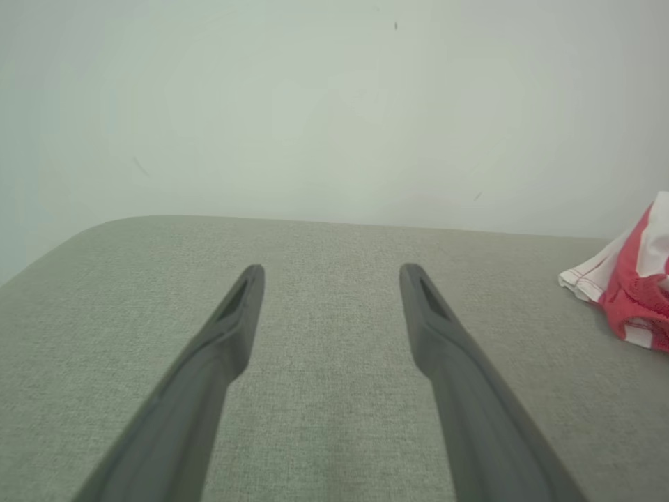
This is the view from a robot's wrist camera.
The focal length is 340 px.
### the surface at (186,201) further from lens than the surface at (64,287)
Yes.

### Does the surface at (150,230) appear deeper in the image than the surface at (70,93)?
No.

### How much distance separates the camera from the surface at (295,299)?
0.291 m from the camera.

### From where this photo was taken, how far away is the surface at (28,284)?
Roughly 0.308 m.

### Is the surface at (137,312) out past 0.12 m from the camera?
Yes.

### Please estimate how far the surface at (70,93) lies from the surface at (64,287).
I'd say 0.392 m.

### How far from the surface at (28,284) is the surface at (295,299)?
It's about 0.261 m.

